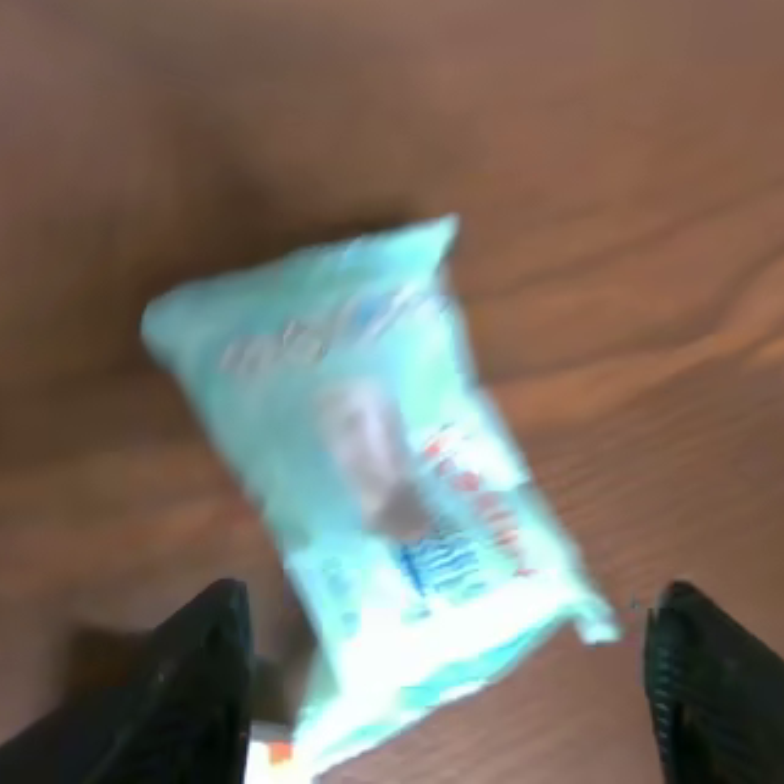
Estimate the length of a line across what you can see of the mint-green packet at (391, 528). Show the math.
Physical size ~ 11.8 cm
Edge pixels: (283, 258), (458, 696)
Apparent size = sqrt((458 - 283)**2 + (696 - 258)**2) = 472 px
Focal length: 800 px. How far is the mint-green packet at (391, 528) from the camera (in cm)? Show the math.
Distance = focal length * physical size / apparent size = 800 * 11.8 / 472 = 20.0 cm
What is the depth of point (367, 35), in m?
0.268
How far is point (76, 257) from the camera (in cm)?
21.8
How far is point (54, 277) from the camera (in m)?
0.215
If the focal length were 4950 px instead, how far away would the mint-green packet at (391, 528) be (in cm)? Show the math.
Distance = focal length * physical size / apparent size = 4950 * 11.8 / 472 = 123.8 cm
